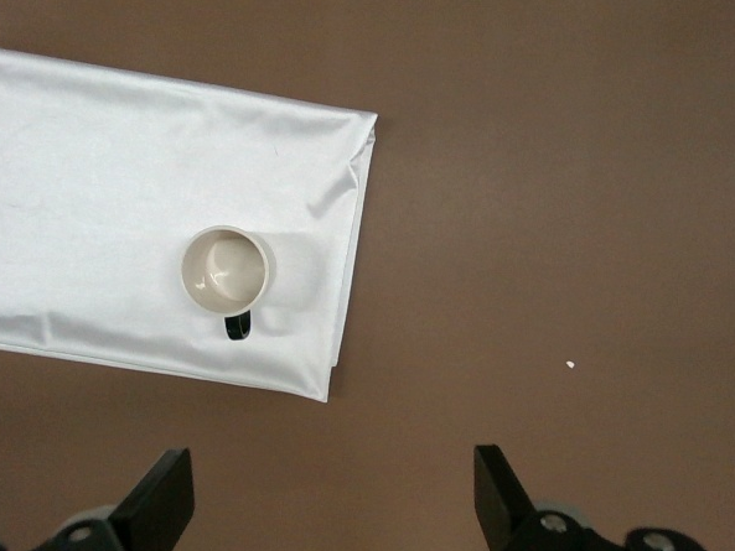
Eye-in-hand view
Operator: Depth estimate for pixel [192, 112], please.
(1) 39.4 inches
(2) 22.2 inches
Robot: (2)
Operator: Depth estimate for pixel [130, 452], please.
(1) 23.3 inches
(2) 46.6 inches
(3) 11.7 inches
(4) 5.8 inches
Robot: (1)
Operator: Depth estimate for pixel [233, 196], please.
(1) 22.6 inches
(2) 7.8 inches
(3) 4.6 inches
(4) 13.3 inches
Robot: (1)
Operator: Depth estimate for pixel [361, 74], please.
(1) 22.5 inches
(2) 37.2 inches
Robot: (1)
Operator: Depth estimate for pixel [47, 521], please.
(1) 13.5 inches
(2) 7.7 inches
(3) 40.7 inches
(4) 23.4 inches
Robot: (4)
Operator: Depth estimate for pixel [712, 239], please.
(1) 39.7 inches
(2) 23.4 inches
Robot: (2)
